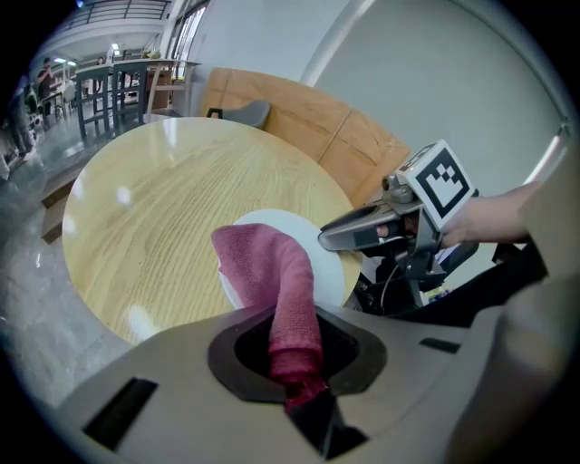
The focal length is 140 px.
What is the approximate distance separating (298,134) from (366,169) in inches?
20.49

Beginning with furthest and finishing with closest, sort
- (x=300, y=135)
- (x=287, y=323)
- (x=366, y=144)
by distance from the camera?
(x=300, y=135), (x=366, y=144), (x=287, y=323)

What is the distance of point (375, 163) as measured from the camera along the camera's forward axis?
2.232 ft

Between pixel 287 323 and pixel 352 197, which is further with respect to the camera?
pixel 352 197

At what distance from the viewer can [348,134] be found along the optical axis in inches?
26.72

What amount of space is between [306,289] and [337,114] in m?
0.97

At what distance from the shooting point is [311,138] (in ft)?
2.65

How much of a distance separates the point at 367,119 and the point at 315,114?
0.32 meters

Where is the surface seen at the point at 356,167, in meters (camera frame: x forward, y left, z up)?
(0.755, -0.411, 0.409)

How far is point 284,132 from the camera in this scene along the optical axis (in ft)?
2.88

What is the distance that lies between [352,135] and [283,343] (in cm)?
95.7

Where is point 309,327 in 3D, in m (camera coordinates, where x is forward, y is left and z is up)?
(0.066, -0.011, -0.053)

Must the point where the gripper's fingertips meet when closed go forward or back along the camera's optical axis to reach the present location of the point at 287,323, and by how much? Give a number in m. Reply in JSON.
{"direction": "back", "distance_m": 0.043}

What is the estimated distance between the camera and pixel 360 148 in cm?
68.6

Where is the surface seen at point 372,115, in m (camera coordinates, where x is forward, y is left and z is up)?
(0.549, -0.458, 0.653)

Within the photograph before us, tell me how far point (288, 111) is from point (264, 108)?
0.585ft

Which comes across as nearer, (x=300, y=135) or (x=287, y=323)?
(x=287, y=323)

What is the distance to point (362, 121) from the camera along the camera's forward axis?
596mm

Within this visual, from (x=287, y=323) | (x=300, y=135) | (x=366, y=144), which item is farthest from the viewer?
(x=300, y=135)

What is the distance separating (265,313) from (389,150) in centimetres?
93.0

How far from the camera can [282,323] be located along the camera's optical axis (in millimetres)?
68

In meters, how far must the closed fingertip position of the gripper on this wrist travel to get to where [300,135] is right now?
1.03

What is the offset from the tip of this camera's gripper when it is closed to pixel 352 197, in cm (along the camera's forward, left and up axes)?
(75.2, -40.8, 29.4)

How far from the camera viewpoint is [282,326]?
66 mm

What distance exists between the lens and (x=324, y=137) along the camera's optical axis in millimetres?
759
